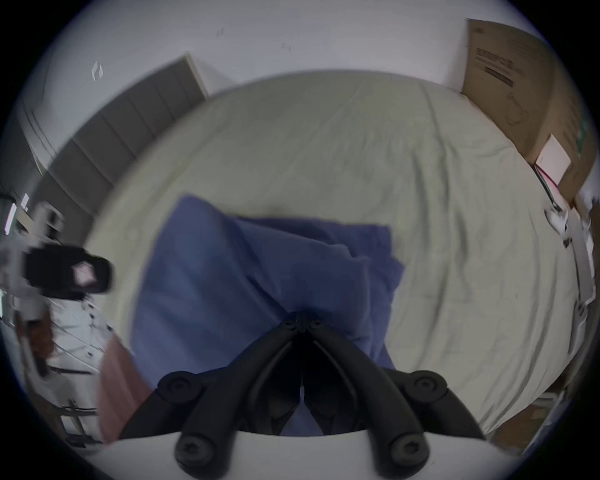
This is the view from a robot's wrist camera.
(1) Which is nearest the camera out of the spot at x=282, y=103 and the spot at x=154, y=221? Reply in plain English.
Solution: That would be the spot at x=154, y=221.
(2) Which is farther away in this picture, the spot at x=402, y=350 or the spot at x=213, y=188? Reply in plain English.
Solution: The spot at x=213, y=188, I'd say.
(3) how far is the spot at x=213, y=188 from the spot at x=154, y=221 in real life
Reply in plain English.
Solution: About 0.130 meters apart.
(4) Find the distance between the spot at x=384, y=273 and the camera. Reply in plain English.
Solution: Depth: 0.149 meters.
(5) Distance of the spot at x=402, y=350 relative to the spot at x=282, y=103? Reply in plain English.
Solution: Around 0.536 meters.
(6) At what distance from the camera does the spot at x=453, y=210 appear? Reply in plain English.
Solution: Somewhere near 0.159 meters.
